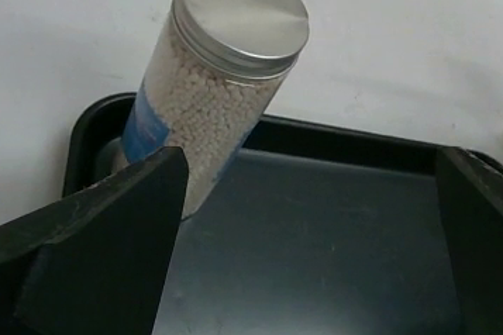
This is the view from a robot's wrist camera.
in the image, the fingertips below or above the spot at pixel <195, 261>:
above
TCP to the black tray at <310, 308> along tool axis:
0.028 m
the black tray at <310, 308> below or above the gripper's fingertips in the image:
below
